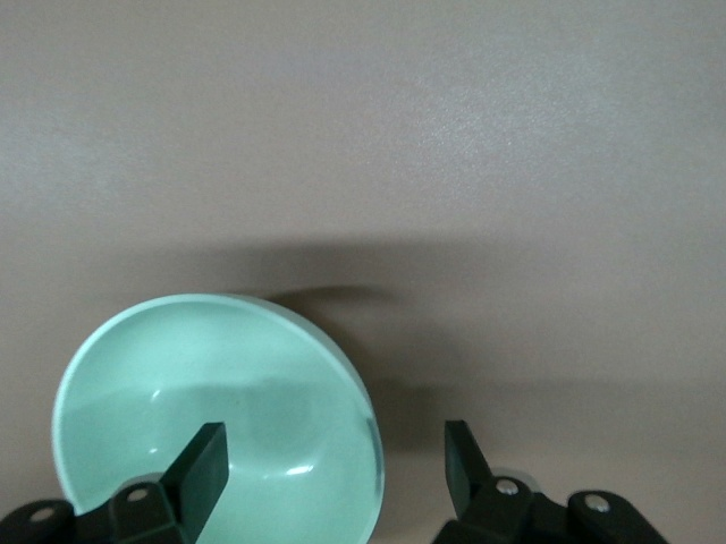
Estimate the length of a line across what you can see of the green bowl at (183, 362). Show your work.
True size ≈ 13.4 cm
Opposite edges: (53, 419), (374, 419)
Size in the image = 374 − 53 = 321 px
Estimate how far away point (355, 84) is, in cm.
18.8
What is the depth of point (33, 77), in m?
0.21
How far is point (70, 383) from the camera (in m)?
0.18
